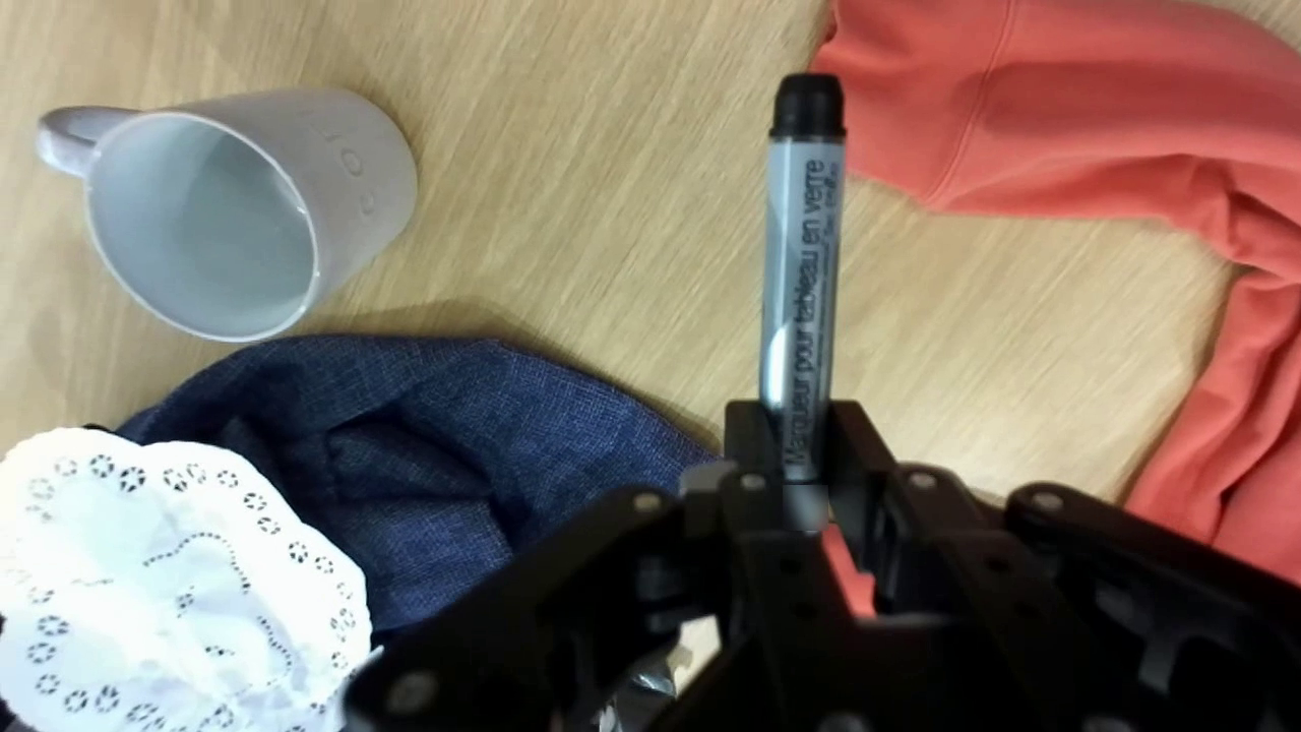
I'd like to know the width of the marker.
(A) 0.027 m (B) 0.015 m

B

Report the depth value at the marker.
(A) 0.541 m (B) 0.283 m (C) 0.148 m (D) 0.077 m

C

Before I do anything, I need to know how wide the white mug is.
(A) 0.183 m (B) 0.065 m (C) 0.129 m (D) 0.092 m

D

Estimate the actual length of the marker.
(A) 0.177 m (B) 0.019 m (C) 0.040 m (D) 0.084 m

D

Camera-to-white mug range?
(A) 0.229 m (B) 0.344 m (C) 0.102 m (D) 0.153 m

B

